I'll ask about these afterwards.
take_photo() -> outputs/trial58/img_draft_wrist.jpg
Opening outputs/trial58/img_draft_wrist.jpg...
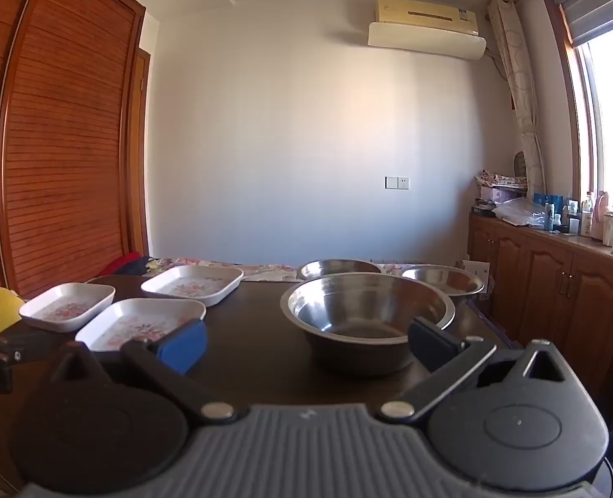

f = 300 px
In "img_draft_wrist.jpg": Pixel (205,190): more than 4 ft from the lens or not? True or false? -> True
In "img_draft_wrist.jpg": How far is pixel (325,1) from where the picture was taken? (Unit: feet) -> ~6.0 ft
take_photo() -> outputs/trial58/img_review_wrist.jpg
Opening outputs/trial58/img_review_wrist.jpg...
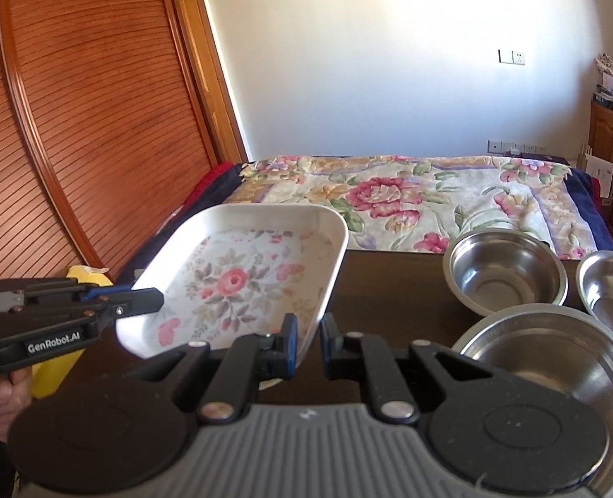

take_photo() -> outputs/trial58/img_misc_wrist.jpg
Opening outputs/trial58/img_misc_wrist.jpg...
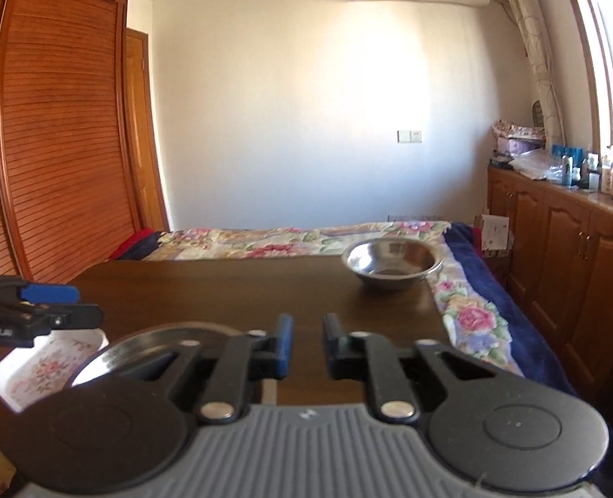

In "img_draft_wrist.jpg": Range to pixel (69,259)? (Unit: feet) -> ~2.6 ft
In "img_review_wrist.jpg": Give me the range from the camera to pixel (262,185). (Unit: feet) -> ~3.8 ft
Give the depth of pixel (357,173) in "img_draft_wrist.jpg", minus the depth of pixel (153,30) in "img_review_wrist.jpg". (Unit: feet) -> 4.3 ft
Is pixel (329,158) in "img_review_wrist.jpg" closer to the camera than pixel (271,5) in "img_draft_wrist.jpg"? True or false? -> True
